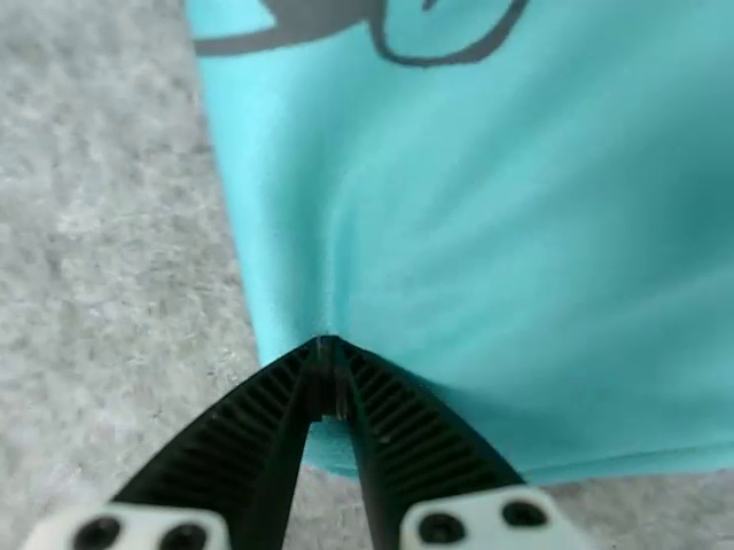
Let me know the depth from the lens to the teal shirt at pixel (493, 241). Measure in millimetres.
114
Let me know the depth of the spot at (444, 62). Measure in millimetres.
103
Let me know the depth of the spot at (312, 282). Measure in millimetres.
120
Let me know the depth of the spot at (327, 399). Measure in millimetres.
121
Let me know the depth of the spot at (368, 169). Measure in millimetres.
111
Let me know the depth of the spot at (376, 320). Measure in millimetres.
122
